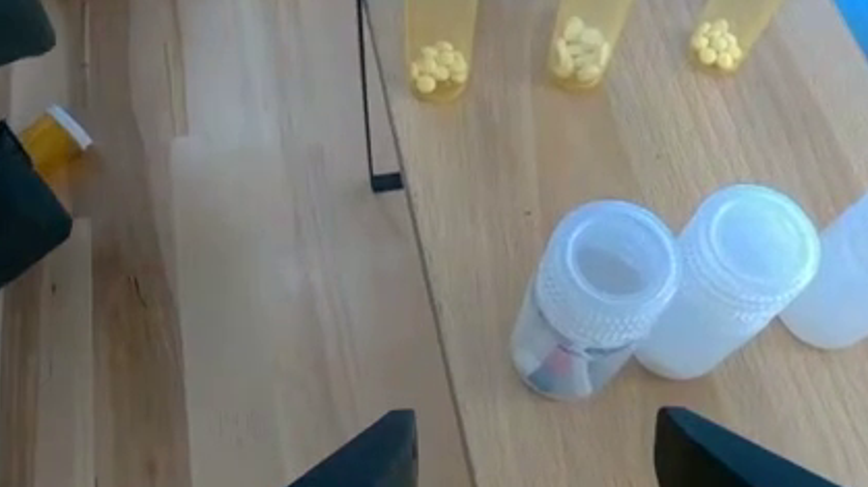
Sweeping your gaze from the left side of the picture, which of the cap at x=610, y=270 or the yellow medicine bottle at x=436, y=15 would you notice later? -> the cap
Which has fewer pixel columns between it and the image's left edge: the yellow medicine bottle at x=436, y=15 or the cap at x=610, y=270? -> the yellow medicine bottle
